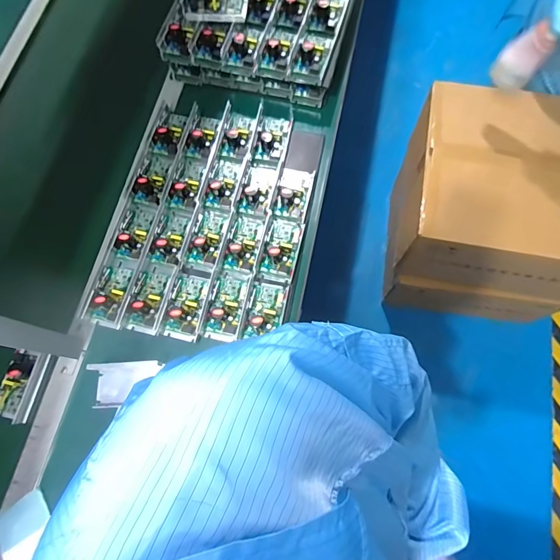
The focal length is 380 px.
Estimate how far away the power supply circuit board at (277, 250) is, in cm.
77.9
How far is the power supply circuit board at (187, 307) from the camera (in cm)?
73.7
